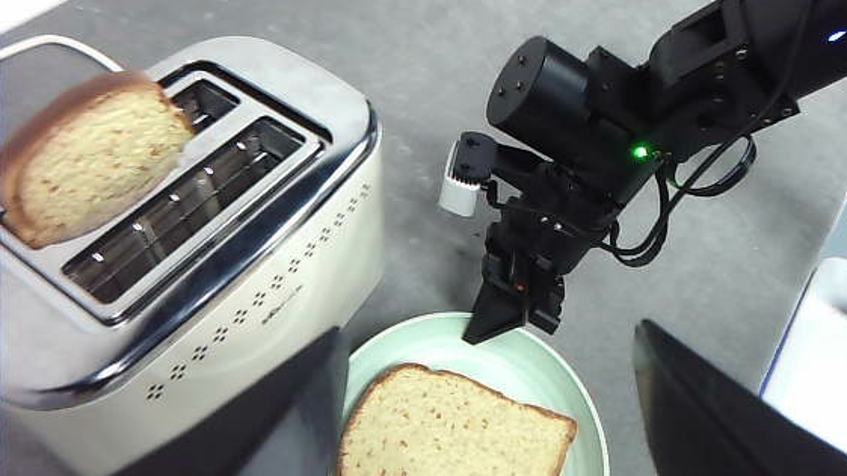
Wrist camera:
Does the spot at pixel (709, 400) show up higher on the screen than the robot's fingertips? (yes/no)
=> no
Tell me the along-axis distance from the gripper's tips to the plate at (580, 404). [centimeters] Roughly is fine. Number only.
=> 31
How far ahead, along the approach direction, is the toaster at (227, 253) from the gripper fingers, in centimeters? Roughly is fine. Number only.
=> 22
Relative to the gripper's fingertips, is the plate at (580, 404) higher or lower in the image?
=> lower
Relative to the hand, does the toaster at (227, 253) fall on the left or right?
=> left
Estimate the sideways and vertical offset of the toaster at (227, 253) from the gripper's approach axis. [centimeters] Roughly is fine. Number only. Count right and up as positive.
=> [-14, -9]
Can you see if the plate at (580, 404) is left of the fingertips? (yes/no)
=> no
